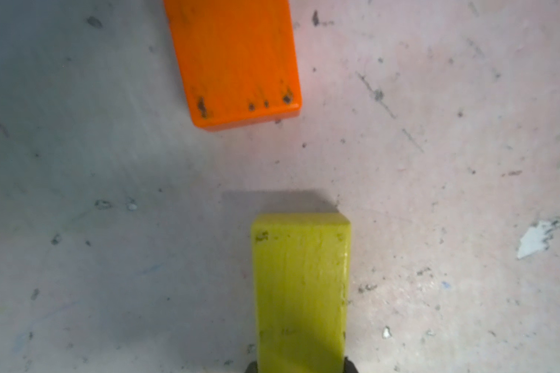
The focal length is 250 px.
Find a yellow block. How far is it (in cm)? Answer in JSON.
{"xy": [300, 295], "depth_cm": 7.3}
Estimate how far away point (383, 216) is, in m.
0.083
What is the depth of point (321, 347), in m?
0.077
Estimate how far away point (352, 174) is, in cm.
7.9
